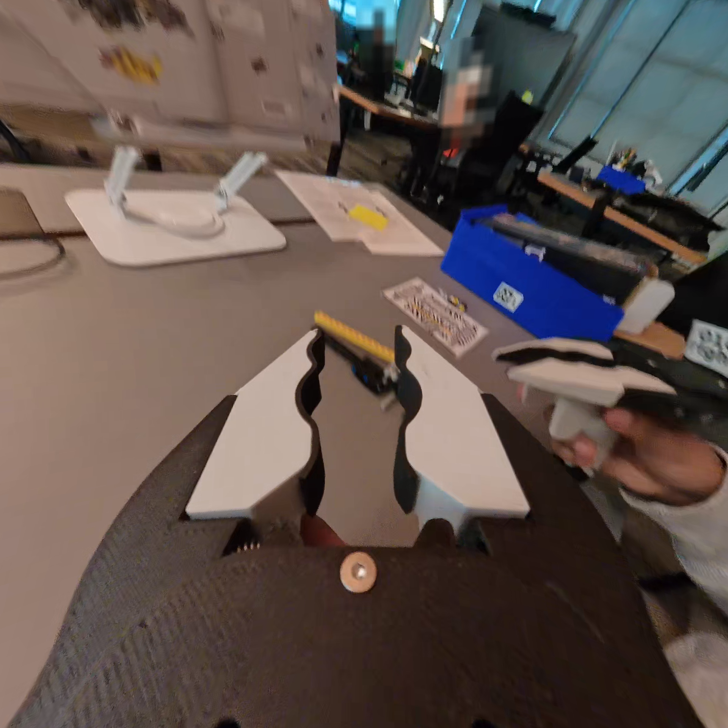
**Question:** What margin of depth does the surface at x=565, y=28 have over the half-built lego model at x=360, y=360?
**Answer:** 464.9 centimetres.

**Question:** Out of the surface at x=701, y=573 and the surface at x=448, y=516, which is closer in?
**Answer:** The surface at x=448, y=516.

**Question:** What's the depth to the grey table at x=165, y=339?
**Answer:** 28.3 centimetres.

**Question:** How much more distant from the viewpoint is the surface at x=540, y=273 than the surface at x=124, y=352?
**Answer:** 19.4 centimetres.

**Question:** The surface at x=424, y=335 — depth?
**Answer:** 41.4 centimetres.

**Question:** How much is the distance from the half-built lego model at x=360, y=360 to the surface at x=424, y=335?
**Answer:** 13.3 centimetres.

